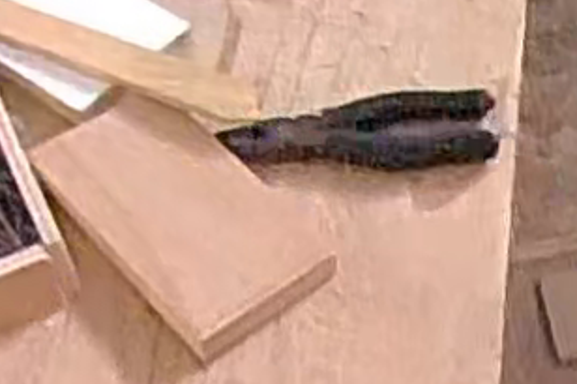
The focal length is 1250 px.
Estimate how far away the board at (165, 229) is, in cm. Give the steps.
Edges: (101, 110), (284, 311)
Physical span ~ 13.7 cm
Apparent span = sqrt((284 - 101)**2 + (311 - 110)**2) = 272 px
Depth = focal length * physical span / apparent span = 1250 * 13.7 / 272 = 63.0 cm
